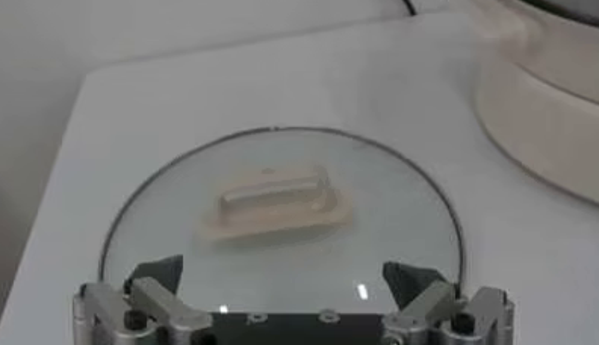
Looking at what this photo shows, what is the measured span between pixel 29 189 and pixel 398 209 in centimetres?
59.3

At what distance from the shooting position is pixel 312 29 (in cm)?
67.8

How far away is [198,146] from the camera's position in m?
0.501

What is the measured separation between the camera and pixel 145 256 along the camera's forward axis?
15.47 inches

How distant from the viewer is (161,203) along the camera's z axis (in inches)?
17.21

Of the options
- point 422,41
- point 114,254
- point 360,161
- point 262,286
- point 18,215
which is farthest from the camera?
point 18,215

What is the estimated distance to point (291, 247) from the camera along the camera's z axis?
1.281 feet

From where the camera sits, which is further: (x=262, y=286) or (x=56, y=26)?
(x=56, y=26)

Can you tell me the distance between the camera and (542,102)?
1.299 feet

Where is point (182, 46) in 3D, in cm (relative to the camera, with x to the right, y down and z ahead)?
(-15.9, -17.0, 65.3)

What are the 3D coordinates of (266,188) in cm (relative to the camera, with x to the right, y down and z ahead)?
(-2.5, 1.1, 36.5)

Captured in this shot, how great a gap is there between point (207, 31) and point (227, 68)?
0.073 meters

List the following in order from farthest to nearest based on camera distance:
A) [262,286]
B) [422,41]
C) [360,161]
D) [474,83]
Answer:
1. [422,41]
2. [474,83]
3. [360,161]
4. [262,286]

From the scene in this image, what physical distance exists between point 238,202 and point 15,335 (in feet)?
0.627

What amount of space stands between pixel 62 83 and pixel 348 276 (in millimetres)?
492

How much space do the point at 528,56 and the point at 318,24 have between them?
344mm

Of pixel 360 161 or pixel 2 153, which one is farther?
pixel 2 153

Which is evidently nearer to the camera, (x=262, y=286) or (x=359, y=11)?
(x=262, y=286)

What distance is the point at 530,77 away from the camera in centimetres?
40.1

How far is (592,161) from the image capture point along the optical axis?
38.6 centimetres

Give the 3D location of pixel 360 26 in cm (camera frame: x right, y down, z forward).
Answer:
(8.3, -20.1, 68.4)

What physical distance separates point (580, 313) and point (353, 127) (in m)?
0.252

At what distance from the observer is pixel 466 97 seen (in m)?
0.538
